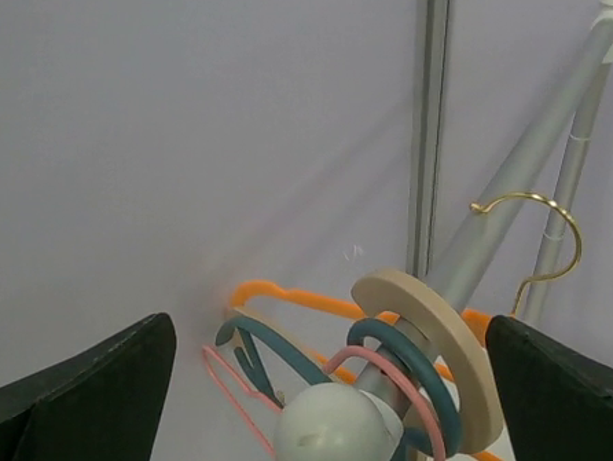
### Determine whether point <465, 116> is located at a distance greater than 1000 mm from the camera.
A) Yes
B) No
B) No

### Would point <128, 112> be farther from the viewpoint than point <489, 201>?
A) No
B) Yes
B) Yes

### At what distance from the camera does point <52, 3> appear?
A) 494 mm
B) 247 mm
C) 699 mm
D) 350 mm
B) 247 mm

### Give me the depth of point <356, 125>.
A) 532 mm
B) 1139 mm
A) 532 mm

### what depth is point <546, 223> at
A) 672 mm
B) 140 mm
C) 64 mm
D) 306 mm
A) 672 mm

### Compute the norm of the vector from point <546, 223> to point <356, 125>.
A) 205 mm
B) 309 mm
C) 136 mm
B) 309 mm

